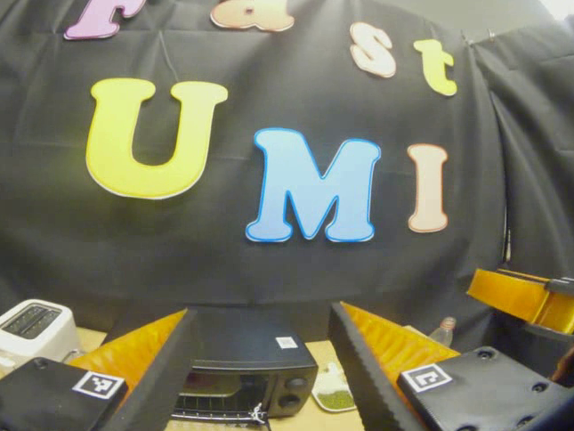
camera to pixel 366,77 distance pls
Reply in plain English.
Answer: Pixel 366,77 is at a depth of 76.8cm.
From this vantage point, how far off is pixel 58,261? Reply in plain English.
Answer: From the lens, pixel 58,261 is about 55.9cm away.
Depth of pixel 133,76 from the viewer? Reply in plain English.
Answer: The distance from the camera to pixel 133,76 comes out to 57.3cm.
How much distance separates the camera from pixel 484,144? Reply in plain English.
Answer: Pixel 484,144 appears at a camera distance of 91.5cm.
